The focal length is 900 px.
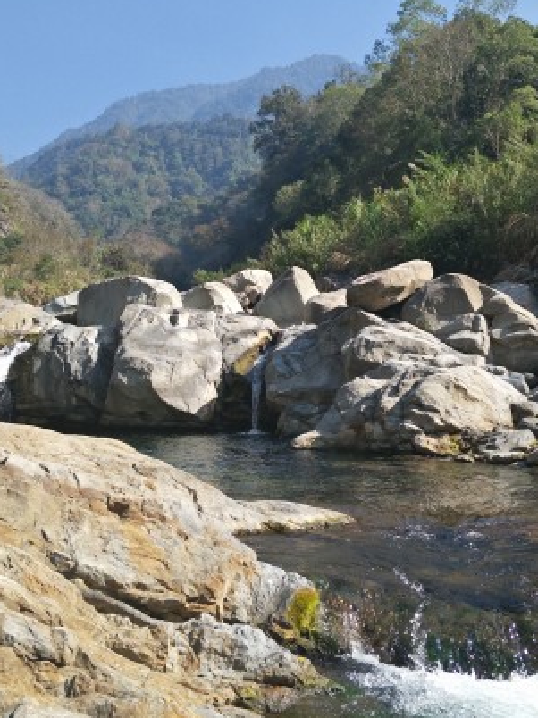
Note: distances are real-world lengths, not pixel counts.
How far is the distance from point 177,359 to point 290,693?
34.4 ft

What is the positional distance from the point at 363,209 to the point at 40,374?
1153cm

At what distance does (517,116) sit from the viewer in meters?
29.0

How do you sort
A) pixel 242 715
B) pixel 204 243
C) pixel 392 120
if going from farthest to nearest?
1. pixel 204 243
2. pixel 392 120
3. pixel 242 715

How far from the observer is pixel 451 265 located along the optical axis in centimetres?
2080

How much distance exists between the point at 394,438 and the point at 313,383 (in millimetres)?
2830

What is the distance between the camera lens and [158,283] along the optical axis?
1982 centimetres

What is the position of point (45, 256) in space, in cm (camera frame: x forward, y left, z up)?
(4272, 1056, 486)

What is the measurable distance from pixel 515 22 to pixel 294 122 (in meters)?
27.2

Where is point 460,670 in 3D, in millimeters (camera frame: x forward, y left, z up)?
(5907, -1246, -2031)

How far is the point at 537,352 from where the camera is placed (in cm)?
1463

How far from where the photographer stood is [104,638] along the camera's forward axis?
4.81 meters

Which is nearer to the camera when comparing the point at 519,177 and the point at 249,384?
the point at 249,384

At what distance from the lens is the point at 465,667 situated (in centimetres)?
592

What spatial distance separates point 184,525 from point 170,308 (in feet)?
39.4

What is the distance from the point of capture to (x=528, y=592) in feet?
21.8

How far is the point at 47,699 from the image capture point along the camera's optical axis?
12.0 ft

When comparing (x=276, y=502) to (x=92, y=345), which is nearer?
(x=276, y=502)

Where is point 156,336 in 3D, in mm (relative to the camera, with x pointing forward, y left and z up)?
(15823, 1970, 393)

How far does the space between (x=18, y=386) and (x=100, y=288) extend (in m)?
4.13

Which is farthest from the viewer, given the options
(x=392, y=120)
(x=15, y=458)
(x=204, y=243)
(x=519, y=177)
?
(x=204, y=243)

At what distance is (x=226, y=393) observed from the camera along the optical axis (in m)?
16.0

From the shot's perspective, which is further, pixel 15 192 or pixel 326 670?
pixel 15 192
